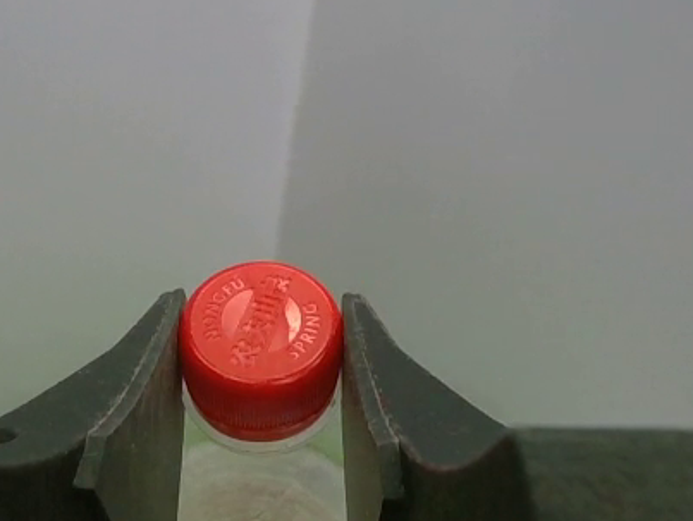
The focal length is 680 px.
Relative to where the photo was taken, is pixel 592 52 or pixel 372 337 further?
pixel 592 52

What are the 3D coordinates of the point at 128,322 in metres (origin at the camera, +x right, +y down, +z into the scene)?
(-0.165, 0.047, 0.502)

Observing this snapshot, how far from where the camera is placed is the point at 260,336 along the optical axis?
4.67 inches

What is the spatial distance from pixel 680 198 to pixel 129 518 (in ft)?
1.46

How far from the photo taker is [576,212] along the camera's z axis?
49.0 cm

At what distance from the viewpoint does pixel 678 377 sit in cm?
48.4

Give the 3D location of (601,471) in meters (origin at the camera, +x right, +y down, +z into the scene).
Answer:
(0.013, 0.010, 0.035)

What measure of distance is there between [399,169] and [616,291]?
0.19 meters

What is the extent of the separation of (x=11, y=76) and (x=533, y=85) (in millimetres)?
346

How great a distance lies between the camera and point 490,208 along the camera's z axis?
1.724 ft

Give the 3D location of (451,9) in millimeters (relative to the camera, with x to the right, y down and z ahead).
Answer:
(78, -186, 496)

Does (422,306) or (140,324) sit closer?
(140,324)

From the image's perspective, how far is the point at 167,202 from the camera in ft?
1.62

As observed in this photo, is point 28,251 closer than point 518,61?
Yes

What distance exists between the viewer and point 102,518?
73 mm

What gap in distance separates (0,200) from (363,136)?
0.29 metres

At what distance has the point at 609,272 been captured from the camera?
0.49 m

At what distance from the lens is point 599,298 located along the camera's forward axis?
1.640 ft

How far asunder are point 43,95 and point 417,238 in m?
0.31

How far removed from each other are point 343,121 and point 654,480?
0.55m

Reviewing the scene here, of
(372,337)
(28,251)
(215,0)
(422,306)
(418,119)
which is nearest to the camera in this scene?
(372,337)

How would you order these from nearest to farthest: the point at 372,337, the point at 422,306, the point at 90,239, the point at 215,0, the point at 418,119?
1. the point at 372,337
2. the point at 90,239
3. the point at 215,0
4. the point at 418,119
5. the point at 422,306

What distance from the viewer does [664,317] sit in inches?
18.82
